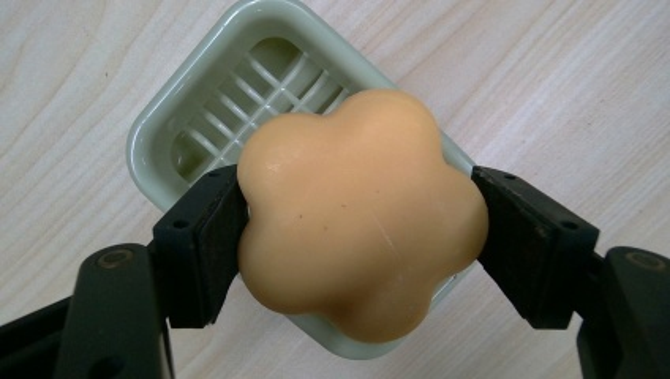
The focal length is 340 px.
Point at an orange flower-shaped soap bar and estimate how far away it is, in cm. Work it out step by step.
Pixel: (368, 225)
Opposite edges: (239, 255), (476, 188)
Span in the image = sqrt((476 - 239)^2 + (255 - 188)^2) = 246 px
Actual span: about 6.2 cm
Distance from the camera = focal length * actual span / span in the image = 340 * 6.2 / 246 = 8.6 cm
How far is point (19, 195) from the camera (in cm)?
14.8
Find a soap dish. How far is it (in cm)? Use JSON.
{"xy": [272, 65], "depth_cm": 13.3}
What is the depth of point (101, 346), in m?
0.049
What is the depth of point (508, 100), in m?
0.148
